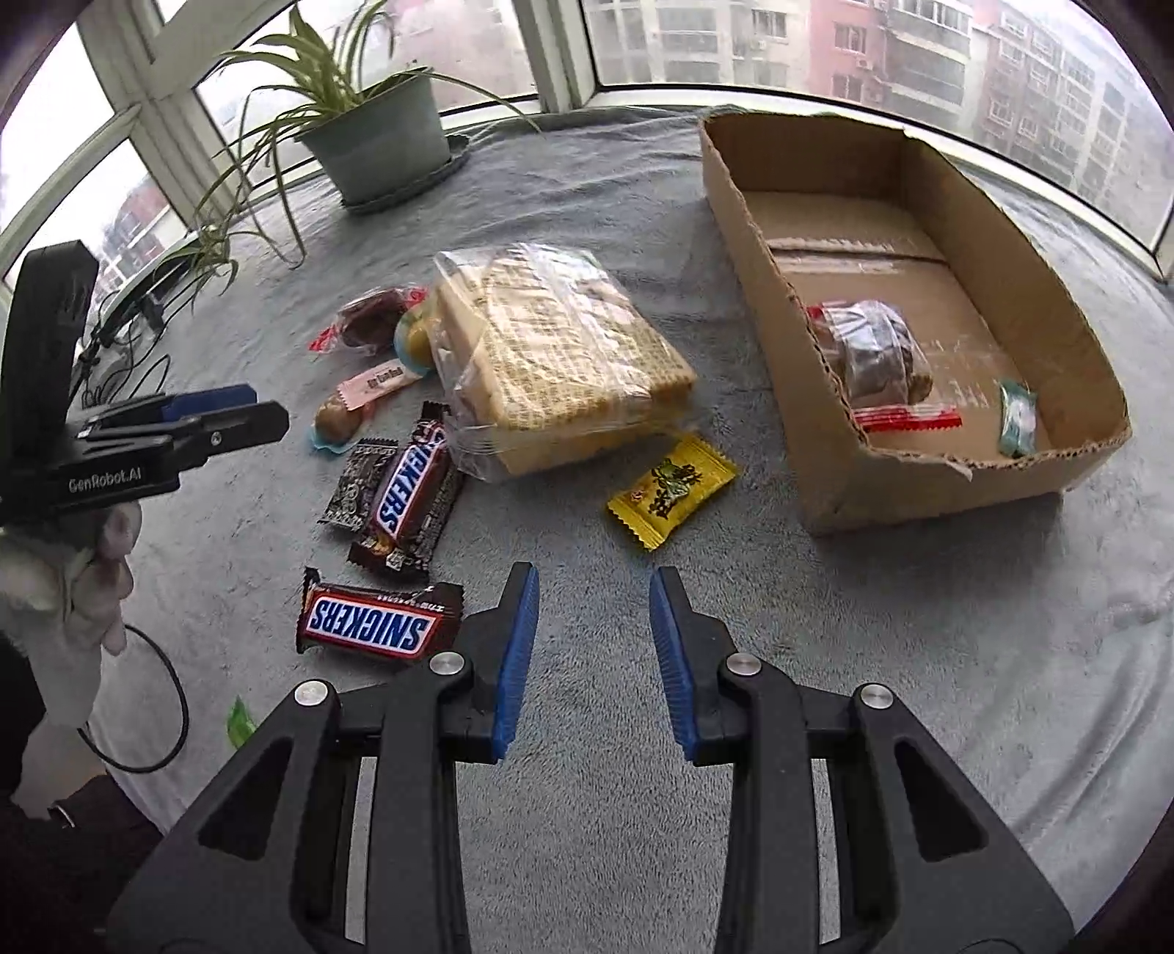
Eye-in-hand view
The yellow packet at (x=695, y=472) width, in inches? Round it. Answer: 1 in
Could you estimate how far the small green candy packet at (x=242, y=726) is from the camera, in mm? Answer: 146 mm
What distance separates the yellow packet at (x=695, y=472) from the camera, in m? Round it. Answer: 0.17 m
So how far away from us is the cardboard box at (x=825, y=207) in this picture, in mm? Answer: 240 mm
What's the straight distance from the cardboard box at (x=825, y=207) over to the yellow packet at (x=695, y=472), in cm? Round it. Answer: 23 cm
